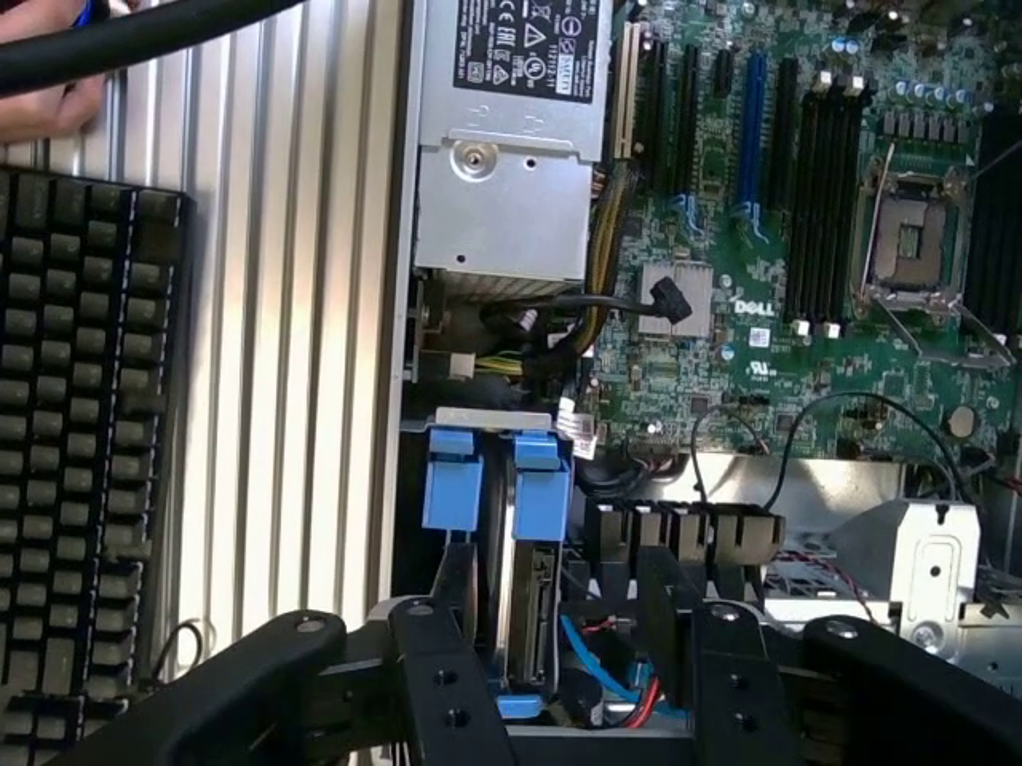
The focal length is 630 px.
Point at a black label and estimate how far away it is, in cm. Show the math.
Pixel: (535, 39)
Opposite edges: (457, 42), (594, 52)
Size in pixels = √((594 − 457)² + (52 − 42)²) = 137 px
True size ≈ 4.9 cm
Distance from the camera = focal length × true size ÷ size in pixels = 630 × 4.9 ÷ 137 = 22.5 cm
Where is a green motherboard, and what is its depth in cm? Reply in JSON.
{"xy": [805, 375], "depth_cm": 40.3}
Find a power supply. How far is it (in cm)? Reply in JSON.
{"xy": [499, 192], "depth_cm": 22.6}
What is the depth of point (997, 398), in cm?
42.0
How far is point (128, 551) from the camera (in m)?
0.36
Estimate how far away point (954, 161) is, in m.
0.40
